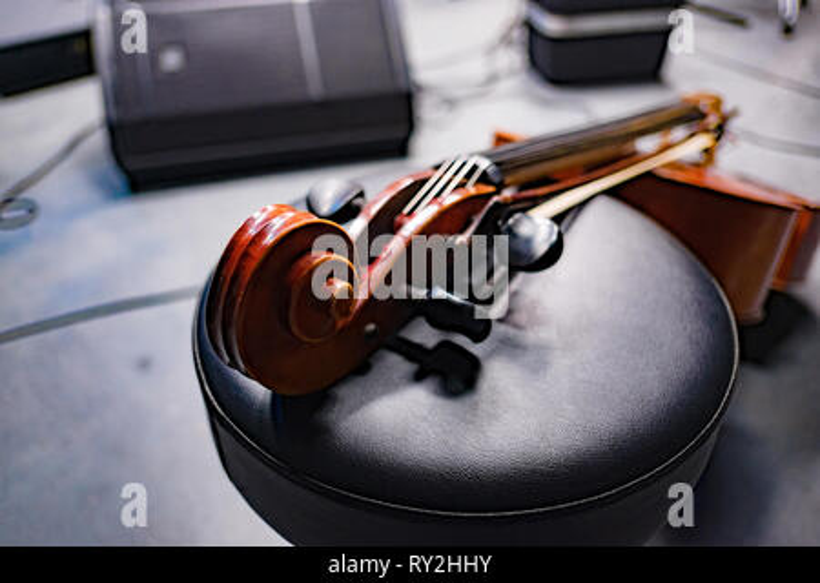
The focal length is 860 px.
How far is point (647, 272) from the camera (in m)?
0.568
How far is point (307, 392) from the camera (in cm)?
47.3
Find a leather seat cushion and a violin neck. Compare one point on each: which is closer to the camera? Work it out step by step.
Leather seat cushion: pixel (533, 394), depth ≈ 48.3 cm
Violin neck: pixel (584, 144), depth ≈ 62.5 cm
Comparison: 48.3 < 62.5
Answer: leather seat cushion
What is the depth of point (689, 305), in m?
0.544
